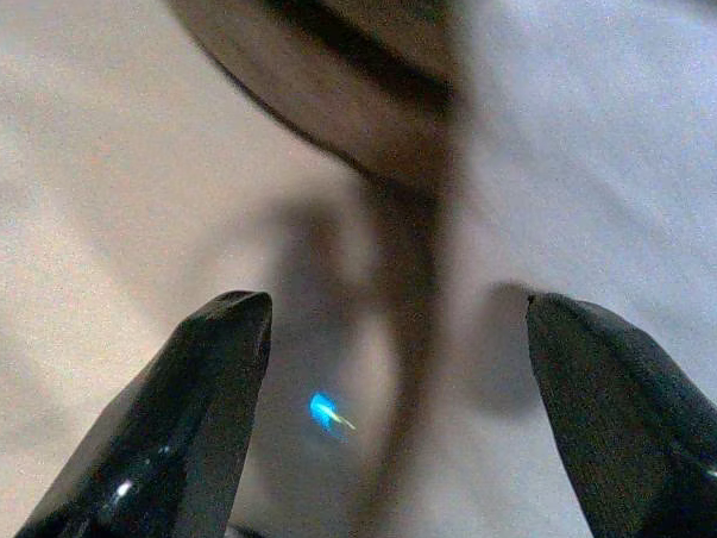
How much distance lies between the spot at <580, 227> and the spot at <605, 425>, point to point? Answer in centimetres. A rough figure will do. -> Approx. 4 cm
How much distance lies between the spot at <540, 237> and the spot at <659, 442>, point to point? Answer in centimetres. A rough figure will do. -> Approx. 5 cm
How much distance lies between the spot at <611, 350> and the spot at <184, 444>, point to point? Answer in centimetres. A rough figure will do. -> Approx. 7 cm
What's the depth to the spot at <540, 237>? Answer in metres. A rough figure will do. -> Approx. 0.11 m
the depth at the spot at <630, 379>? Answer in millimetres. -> Approx. 70 mm
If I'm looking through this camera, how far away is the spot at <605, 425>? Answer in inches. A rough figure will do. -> Approx. 3 in
